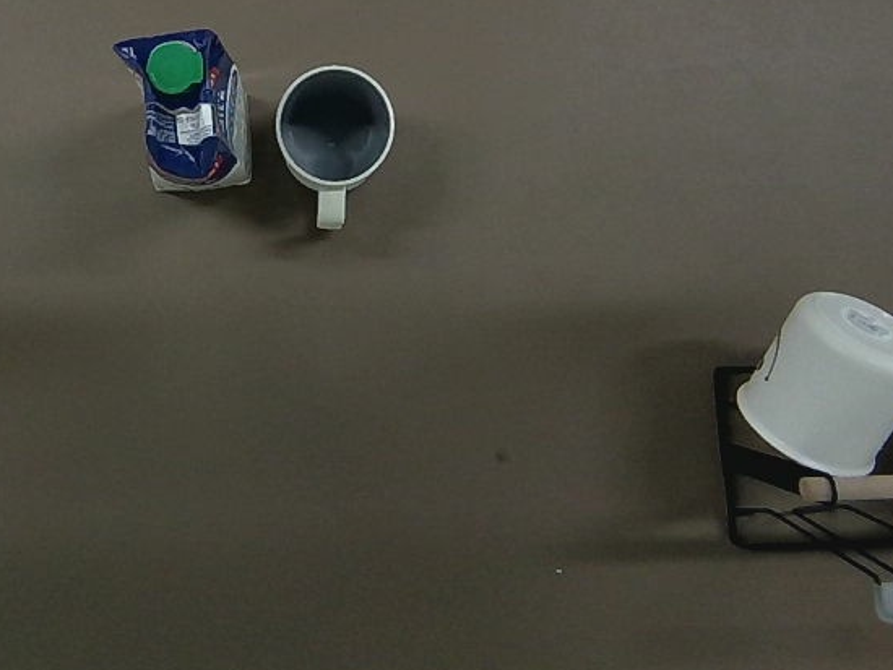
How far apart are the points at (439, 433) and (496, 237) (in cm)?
15.5
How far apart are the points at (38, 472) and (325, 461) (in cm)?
21.7
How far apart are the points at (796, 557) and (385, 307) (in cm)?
35.2
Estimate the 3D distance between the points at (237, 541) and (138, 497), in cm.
8.1
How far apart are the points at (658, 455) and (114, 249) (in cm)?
44.1
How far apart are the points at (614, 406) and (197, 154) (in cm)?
39.0
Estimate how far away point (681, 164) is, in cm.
85.3
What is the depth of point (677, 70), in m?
0.870
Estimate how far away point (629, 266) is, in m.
0.848
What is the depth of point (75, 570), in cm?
82.1
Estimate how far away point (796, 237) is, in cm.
84.8
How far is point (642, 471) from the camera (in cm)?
83.7
